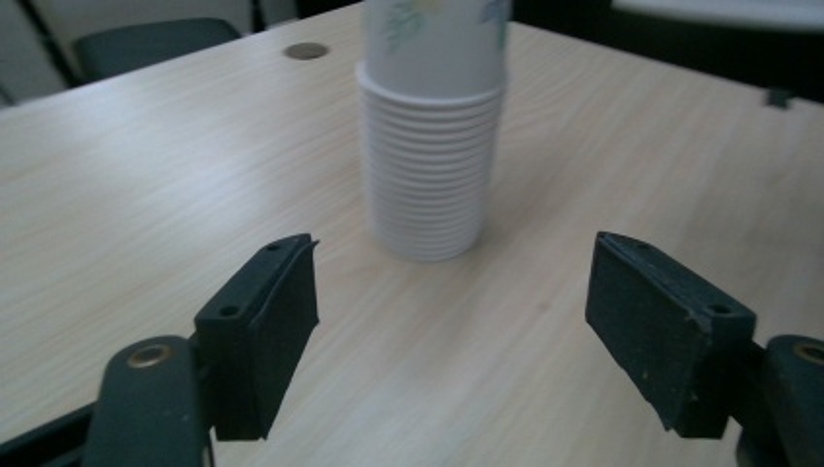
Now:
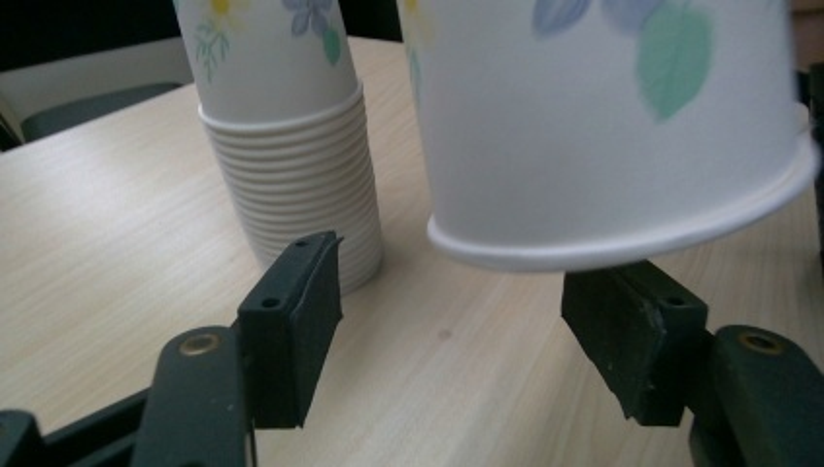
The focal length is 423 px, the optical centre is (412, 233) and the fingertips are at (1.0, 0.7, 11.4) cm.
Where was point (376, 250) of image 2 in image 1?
[479, 221]
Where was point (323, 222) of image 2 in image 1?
[449, 193]
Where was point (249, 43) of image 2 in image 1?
[440, 26]
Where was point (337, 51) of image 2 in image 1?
[504, 39]
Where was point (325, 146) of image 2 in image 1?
[471, 126]
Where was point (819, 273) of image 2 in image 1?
out of view
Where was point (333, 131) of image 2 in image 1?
[481, 113]
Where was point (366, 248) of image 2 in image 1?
[475, 219]
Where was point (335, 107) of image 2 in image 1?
[488, 93]
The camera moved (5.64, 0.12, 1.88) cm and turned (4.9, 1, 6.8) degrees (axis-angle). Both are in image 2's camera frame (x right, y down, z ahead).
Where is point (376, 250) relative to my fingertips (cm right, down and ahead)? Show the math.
Match in image 1: (479, 221)
Lens distortion: small
Without the rotation = (479, 221) rotated by (-4.9, -1, -6.8) degrees = (472, 250)
Shift in x = 472 − 376 = 96 px
Pixels from centre = 472 − 412 = 60 px
Depth = (focal length × move right − pixels from centre × move ahead) ÷ shift = (423 × 5.64 − 60 × 1.88) ÷ 96 = (2385.72 − 112.8) ÷ 96 = 2272.92 ÷ 96 = 23.7 cm
Right of the camera = (x − centre x) × depth ÷ focal length = (376 − 412) × 23.7 ÷ 423 = -2.0 cm
Down from the camera = (y − centre y) × depth ÷ focal length = (250 − 233) × 23.7 ÷ 423 = 1.0 cm
From the fingertips = (right, down, depth) − fingertips = (-2.0, 1.0, 23.7) − (1.0, 0.7, 11.4) = (-3.0, 0.3, 12.3) cm
Is that point where the fingertips would close? no
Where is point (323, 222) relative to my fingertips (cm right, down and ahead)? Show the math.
Match in image 1: (449, 193)
Lens distortion: small
Without the rotation = (449, 193) rotated by (-4.9, -1, -6.8) degrees = (439, 226)
Shift in x = 439 − 323 = 116 px
Pixels from centre = 439 − 412 = 27 px
Depth = (focal length × move right − pixels from centre × move ahead) ÷ shift = (423 × 5.64 − 27 × 1.88) ÷ 116 = (2385.72 − 50.76) ÷ 116 = 2334.96 ÷ 116 = 20.1 cm
Right of the camera = (x − centre x) × depth ÷ focal length = (323 − 412) × 20.1 ÷ 423 = -4.2 cm
Down from the camera = (y − centre y) × depth ÷ focal length = (222 − 233) × 20.1 ÷ 423 = -0.5 cm
From the fingertips = (right, down, depth) − fingertips = (-4.2, -0.5, 20.1) − (1.0, 0.7, 11.4) = (-5.2, -1.2, 8.7) cm
Is that point where the fingertips would close? no
